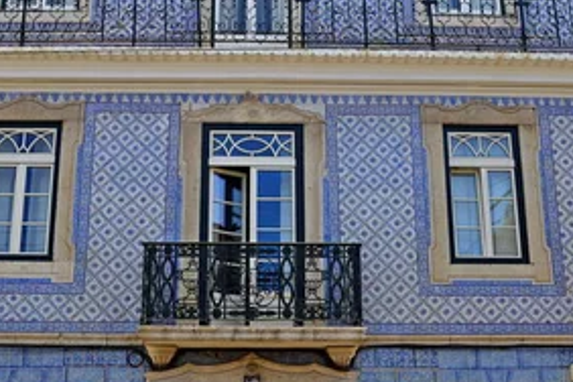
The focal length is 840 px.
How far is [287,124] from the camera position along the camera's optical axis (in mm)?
9235

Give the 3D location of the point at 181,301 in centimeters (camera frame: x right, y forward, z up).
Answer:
(-104, 826, -110)

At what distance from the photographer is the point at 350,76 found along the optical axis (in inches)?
365

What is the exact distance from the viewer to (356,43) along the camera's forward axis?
9562 millimetres

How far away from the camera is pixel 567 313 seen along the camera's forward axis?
864 centimetres

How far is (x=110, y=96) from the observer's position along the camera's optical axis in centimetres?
921

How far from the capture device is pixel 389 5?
32.1 feet

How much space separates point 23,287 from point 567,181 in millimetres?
5857

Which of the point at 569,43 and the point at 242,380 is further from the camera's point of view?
the point at 569,43

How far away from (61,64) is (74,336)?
2970 millimetres

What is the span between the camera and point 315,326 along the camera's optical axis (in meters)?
8.12

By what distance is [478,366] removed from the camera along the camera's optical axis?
8.45 metres

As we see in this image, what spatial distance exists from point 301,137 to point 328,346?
237cm

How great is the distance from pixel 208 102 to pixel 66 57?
161cm

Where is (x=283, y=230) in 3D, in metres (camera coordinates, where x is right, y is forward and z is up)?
(-0.04, 8.90, -0.42)

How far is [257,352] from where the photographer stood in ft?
27.2

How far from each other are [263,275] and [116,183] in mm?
1889

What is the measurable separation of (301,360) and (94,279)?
227 cm

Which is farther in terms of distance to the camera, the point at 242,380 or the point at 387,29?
the point at 387,29

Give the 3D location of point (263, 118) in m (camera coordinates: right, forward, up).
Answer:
(-0.26, 9.19, 0.78)
